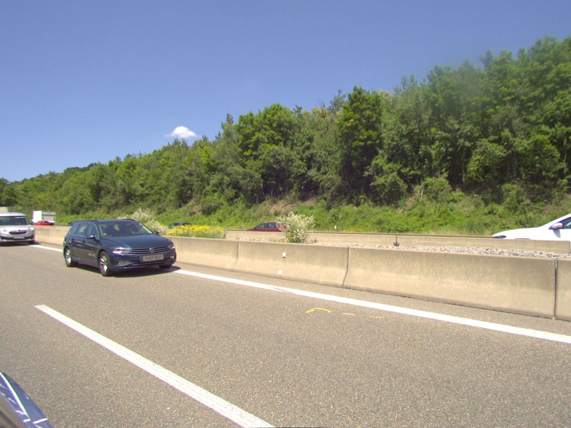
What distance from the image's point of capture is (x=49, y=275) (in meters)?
9.61

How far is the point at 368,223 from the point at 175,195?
43.4 metres

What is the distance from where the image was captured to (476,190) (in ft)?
112

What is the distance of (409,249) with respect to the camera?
7614mm

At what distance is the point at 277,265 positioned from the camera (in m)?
8.64

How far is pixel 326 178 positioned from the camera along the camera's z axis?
4111cm

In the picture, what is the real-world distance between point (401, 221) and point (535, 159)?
473 inches

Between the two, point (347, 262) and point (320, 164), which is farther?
point (320, 164)

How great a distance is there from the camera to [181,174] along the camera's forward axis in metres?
63.1

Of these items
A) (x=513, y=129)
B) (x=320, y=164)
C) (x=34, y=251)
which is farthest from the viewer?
(x=320, y=164)

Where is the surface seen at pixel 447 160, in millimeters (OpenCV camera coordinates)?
(16554, -5309, 35895)

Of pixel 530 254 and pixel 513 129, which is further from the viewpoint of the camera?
pixel 513 129

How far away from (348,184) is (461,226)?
15.0 metres

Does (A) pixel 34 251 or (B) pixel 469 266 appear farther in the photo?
(A) pixel 34 251

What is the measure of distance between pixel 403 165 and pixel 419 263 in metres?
33.9

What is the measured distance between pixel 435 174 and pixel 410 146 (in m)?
3.98

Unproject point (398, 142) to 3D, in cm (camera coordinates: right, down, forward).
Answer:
(1202, -744, 3768)

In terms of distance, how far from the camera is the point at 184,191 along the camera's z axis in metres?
65.8

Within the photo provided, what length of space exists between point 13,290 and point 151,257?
3110 millimetres

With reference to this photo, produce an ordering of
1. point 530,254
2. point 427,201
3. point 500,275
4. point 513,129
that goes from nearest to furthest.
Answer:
point 500,275 < point 530,254 < point 513,129 < point 427,201

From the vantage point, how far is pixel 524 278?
17.0 ft

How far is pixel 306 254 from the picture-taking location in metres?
8.10

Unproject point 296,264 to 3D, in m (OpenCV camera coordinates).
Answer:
(0.25, 1.14, 8.29)
